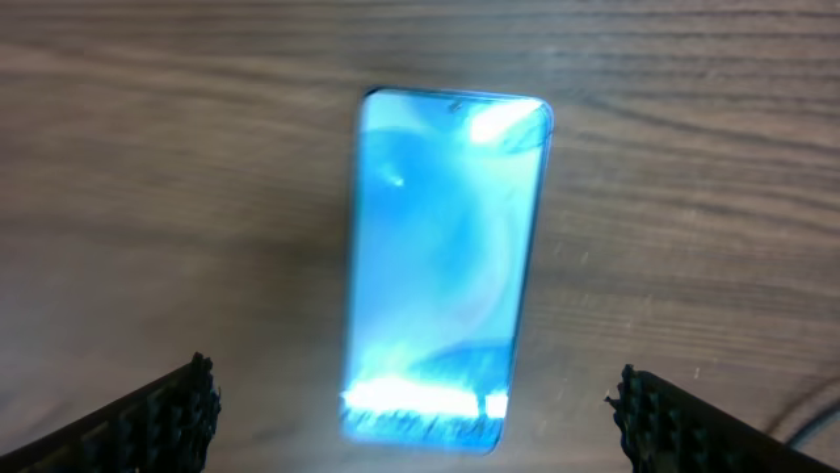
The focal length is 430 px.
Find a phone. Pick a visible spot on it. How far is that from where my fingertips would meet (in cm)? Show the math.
Where the fingertips would meet: pixel (416, 388), depth ≈ 9.5 cm
Phone: pixel (453, 145), depth ≈ 16.6 cm
Forward = object depth − fingertip depth = 16.6 − 9.5 = 7.1 cm
Right of the fingertips ≈ 1.4 cm
Down from the fingertips ≈ -6.9 cm
Straight-line distance = √(forward² + right² + down²) = √(7.1² + 1.4² + (-6.9)²) = 10.0 cm
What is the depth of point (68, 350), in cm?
19.9
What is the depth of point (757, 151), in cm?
17.4
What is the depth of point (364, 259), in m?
0.178
